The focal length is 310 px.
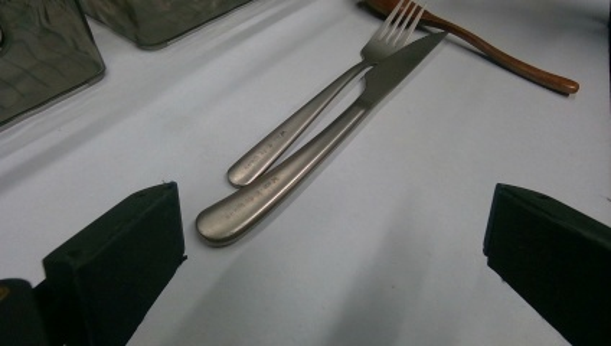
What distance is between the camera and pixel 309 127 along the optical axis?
0.556 feet

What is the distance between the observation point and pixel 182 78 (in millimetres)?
179

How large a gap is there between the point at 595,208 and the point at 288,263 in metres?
0.17

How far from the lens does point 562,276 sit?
0.07 meters

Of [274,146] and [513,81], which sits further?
[513,81]

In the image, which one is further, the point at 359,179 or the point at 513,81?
the point at 513,81

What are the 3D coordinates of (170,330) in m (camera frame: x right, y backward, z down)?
(-0.045, -0.104, 0.053)

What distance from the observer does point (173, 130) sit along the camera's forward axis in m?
0.15

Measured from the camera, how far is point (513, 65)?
0.744 feet

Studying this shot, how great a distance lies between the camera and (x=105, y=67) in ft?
0.58

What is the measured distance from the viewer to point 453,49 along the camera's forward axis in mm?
243

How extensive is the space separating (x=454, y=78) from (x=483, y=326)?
0.538 feet

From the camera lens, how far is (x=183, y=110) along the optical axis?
0.540 ft

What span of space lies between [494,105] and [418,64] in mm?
57

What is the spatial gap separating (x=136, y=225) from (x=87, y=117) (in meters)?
0.12

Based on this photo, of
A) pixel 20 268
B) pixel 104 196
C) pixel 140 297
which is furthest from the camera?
pixel 104 196

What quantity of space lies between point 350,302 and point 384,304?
13mm

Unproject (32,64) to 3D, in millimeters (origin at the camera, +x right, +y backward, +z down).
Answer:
(-120, -136, -48)

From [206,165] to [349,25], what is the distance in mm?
168

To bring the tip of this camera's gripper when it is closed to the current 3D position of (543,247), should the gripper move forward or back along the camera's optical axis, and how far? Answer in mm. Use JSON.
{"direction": "back", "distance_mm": 43}

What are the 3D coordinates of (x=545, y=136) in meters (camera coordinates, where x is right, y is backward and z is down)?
(0.151, -0.195, -0.023)

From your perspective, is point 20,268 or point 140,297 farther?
point 20,268

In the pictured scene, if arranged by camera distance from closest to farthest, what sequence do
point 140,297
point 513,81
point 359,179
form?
point 140,297
point 359,179
point 513,81

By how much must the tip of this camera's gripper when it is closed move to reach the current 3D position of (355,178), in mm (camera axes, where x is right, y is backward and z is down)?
(15, -40, -5)

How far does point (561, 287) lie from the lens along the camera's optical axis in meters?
0.07

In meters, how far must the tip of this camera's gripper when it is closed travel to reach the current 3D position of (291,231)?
0.03

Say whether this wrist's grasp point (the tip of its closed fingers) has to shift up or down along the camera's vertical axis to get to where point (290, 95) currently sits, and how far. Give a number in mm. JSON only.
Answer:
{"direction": "up", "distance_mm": 52}
